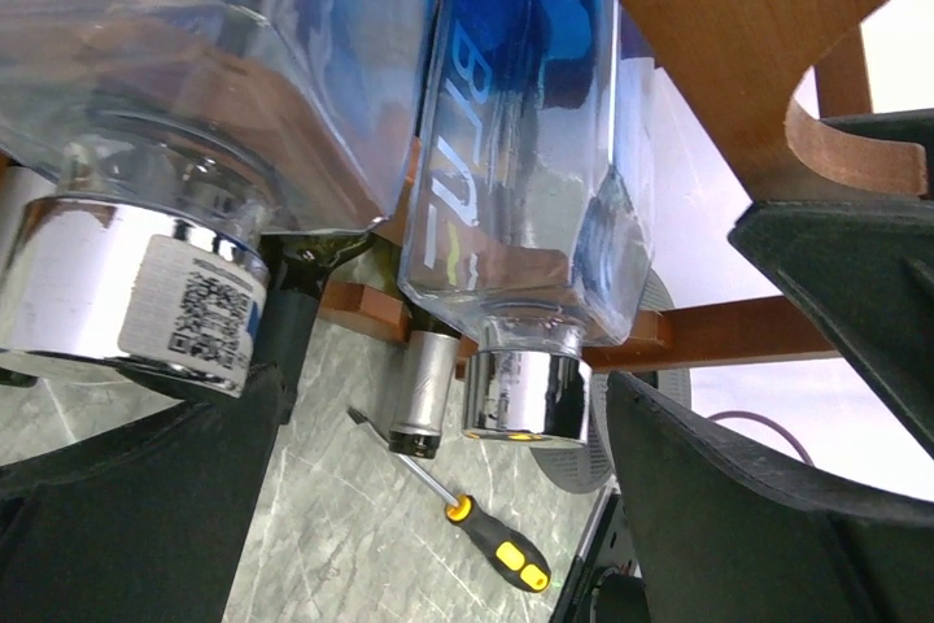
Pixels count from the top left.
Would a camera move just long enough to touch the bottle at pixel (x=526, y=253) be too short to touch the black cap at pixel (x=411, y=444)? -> yes
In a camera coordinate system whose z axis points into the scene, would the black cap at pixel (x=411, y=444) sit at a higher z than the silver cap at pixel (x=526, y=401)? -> yes
